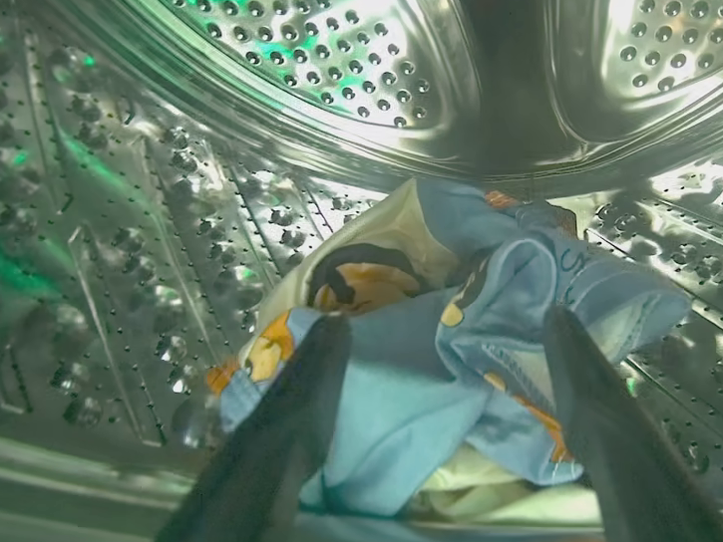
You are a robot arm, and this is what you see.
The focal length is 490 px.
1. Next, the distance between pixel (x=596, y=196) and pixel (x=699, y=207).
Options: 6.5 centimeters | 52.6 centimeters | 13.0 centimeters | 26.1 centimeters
6.5 centimeters
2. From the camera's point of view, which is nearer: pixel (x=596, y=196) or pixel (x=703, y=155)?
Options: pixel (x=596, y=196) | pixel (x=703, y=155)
pixel (x=703, y=155)
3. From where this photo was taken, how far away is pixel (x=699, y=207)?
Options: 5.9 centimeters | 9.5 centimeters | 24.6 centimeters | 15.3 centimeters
24.6 centimeters
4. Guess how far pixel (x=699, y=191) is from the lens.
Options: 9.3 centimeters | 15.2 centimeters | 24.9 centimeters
24.9 centimeters
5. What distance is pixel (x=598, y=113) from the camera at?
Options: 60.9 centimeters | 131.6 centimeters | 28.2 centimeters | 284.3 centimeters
28.2 centimeters
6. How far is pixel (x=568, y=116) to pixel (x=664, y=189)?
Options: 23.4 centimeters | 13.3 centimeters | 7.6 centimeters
7.6 centimeters
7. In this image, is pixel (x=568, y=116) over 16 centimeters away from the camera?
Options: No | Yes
Yes
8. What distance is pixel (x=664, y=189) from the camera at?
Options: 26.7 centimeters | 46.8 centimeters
26.7 centimeters
